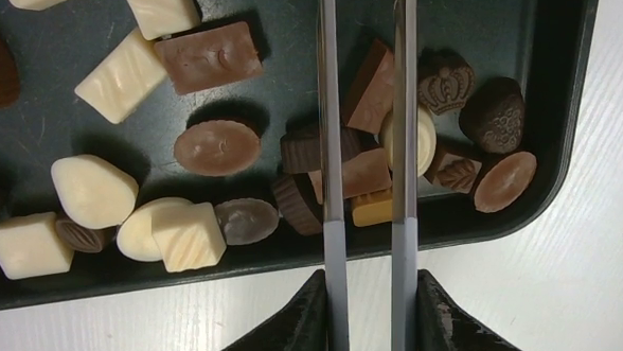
**How wide is the chocolate at (492, 116) from the gripper's point of view? (Unit: m)**
approx. 0.028 m

**How far is the chocolate at (492, 116) from me, looking through this camera? (Unit: m)**
approx. 0.207 m

